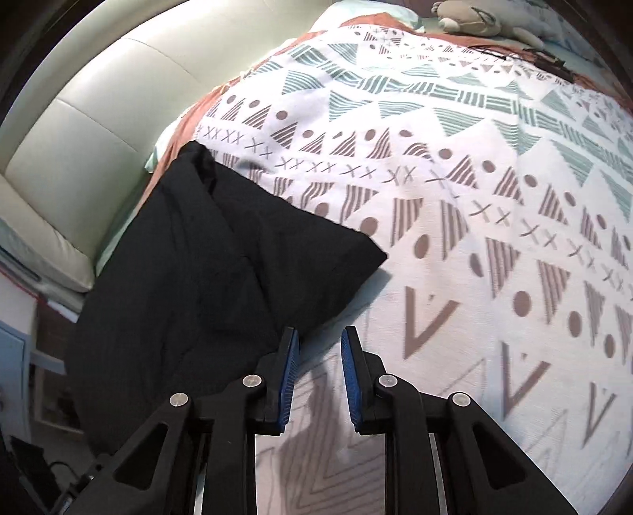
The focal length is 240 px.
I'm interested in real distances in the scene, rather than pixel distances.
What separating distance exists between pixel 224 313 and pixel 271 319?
3.6 cm

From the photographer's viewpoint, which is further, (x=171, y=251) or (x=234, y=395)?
(x=171, y=251)

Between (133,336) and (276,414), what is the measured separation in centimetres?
16.4

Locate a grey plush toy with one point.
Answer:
[475, 20]

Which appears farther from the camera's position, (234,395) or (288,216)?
(288,216)

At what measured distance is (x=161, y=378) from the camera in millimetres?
138

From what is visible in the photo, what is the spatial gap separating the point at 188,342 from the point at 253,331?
2.07 inches

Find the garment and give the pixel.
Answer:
(198, 276)

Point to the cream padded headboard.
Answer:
[79,138]

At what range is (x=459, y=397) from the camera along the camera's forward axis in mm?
61

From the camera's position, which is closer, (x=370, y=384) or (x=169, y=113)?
(x=370, y=384)

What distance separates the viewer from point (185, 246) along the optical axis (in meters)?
0.171

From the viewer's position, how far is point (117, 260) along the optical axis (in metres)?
0.193

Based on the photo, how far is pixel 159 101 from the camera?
37.9 centimetres

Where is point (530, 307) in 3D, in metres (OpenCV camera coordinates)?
(0.107, 0.016, 0.090)

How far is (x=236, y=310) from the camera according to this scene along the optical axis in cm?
14.8

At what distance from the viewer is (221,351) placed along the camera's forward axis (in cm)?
13.8

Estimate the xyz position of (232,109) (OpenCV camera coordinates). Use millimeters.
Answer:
(-107, -205, 239)

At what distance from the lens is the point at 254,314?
14.4 centimetres

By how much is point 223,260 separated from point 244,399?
0.391 ft
